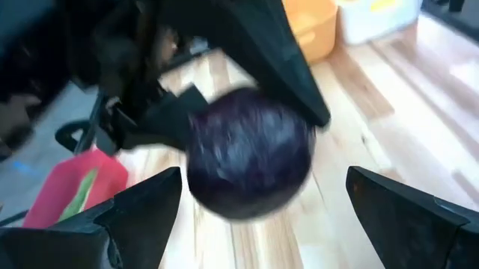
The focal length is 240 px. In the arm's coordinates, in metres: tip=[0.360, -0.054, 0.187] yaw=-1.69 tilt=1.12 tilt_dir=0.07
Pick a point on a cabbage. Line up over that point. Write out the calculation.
Cabbage: at (251, 152)
Spot straight below the gripper: (264, 179)
Error right in the picture: about 0.003 m
Error up in the picture: about -0.005 m (as if seen from straight overhead; perspective puts the point's pixel above the landing spot)
Picture right, in the arm's axes = (cos(yaw), sin(yaw)) = (cos(-1.69), sin(-1.69)) = (-0.119, -0.993)
Picture up, in the arm's axes = (-sin(yaw), cos(yaw)) = (0.993, -0.119)
Move = error right * picture right + error up * picture up = 0.003 * (-0.119, -0.993) + (-0.005) * (0.993, -0.119) = (-0.005, -0.002) m
Goal = tip + move = (0.360, -0.054) + (-0.005, -0.002) = (0.355, -0.056) m
Distance to move = sqrt((-0.005)^2 + (-0.002)^2) = 0.005 m
Already lined up (within 0.02 m)? 0.005 < 0.02, so yes
